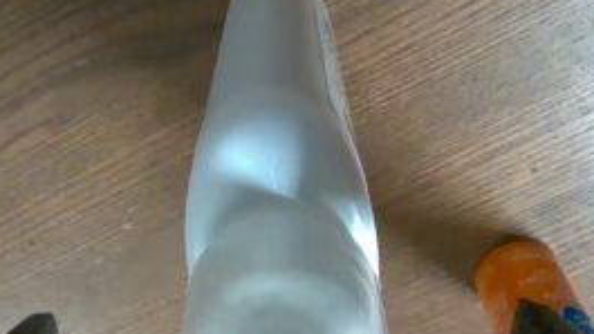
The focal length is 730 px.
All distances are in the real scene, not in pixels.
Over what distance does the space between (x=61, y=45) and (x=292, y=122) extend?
116 millimetres

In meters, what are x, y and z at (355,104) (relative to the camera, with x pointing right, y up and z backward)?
(0.017, 0.019, -0.213)

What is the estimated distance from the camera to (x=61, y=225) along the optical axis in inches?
9.20

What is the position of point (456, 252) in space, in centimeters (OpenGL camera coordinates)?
(5.1, -2.7, -24.1)

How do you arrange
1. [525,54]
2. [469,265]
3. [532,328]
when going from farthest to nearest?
[469,265]
[525,54]
[532,328]

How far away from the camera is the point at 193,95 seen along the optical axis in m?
0.211

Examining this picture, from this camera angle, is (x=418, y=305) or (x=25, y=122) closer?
(x=25, y=122)

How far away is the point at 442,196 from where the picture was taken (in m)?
0.230

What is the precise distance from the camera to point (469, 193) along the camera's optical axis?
230 millimetres

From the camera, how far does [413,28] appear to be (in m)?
0.202

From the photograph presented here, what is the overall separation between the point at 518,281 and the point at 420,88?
0.065 metres

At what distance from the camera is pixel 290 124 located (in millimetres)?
112

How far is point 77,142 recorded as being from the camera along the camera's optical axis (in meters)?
0.218

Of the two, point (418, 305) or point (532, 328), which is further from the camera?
point (418, 305)

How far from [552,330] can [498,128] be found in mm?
138

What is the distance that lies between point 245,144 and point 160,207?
0.419 ft

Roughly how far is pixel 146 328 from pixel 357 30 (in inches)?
5.03

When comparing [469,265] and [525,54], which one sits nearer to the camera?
[525,54]

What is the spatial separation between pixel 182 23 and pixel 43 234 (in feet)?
0.286

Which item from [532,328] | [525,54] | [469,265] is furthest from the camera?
[469,265]

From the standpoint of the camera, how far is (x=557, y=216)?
234mm

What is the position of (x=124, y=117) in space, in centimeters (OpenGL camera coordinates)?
(-5.2, 1.5, -21.4)

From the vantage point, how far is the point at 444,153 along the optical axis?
8.75 inches
